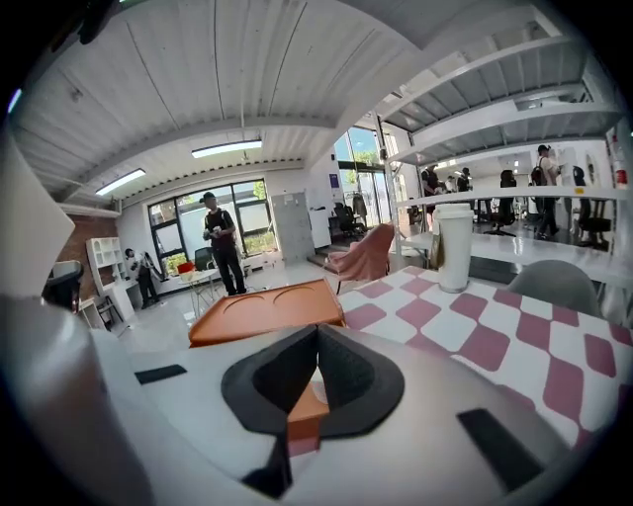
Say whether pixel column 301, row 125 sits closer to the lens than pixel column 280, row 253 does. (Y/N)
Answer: Y
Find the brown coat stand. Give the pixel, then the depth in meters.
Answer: Not in frame
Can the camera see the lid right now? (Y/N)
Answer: Y
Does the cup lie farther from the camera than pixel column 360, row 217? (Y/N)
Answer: N
